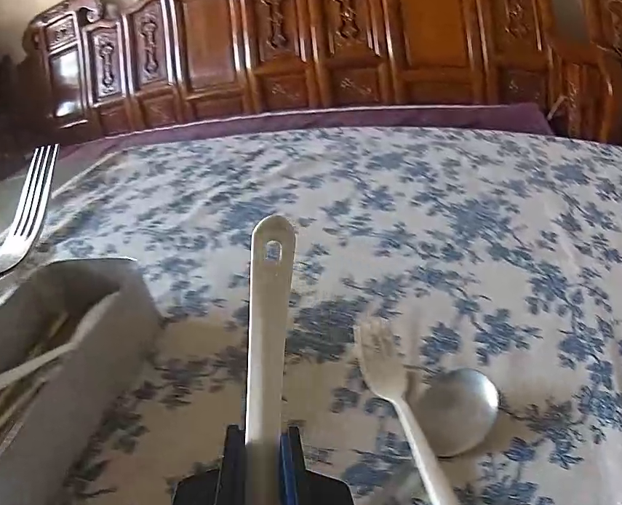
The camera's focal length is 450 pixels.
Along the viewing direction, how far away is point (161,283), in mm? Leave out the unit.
378
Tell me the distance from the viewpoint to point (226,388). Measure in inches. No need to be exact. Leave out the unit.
10
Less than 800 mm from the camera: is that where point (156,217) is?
yep
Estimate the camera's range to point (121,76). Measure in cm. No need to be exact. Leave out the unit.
151
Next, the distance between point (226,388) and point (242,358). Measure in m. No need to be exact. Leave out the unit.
0.03
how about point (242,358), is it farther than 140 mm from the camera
yep
